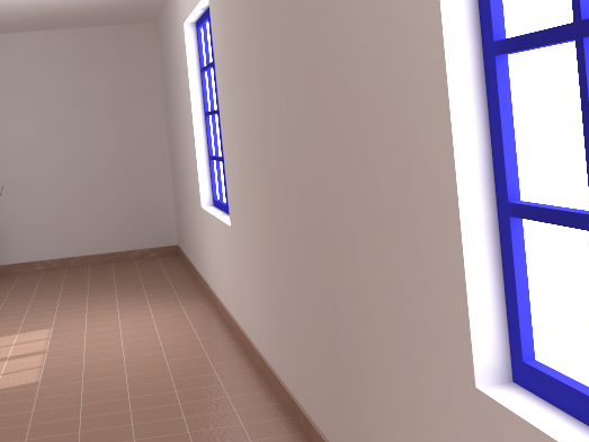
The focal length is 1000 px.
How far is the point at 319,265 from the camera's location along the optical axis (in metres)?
3.65

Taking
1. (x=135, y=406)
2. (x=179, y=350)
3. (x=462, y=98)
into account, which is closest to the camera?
(x=462, y=98)

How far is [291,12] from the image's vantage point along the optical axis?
3.63m

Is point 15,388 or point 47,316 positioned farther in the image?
point 47,316

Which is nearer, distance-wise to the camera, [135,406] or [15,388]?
[135,406]

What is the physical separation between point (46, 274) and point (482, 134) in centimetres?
848

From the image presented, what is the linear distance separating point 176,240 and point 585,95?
920 cm

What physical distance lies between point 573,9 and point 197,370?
4129 mm

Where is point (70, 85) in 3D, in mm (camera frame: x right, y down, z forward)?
(-2365, -1429, 10389)

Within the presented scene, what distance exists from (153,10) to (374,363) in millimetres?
7117

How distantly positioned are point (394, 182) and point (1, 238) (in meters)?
8.47

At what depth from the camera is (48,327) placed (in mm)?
7209

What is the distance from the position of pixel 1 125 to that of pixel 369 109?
825 cm

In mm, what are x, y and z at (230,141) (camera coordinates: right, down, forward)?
(-367, -454, 5677)

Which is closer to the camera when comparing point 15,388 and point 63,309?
point 15,388

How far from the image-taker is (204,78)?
25.0ft

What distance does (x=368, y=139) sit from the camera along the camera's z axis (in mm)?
2792

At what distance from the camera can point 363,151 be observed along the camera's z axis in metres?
2.87

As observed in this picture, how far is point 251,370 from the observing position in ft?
17.9

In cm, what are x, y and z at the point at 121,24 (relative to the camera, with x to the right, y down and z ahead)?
(-183, -208, 1039)

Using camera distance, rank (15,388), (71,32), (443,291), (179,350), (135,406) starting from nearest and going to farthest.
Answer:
(443,291) < (135,406) < (15,388) < (179,350) < (71,32)

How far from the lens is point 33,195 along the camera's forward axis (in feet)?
34.2

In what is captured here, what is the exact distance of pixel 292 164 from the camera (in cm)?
393
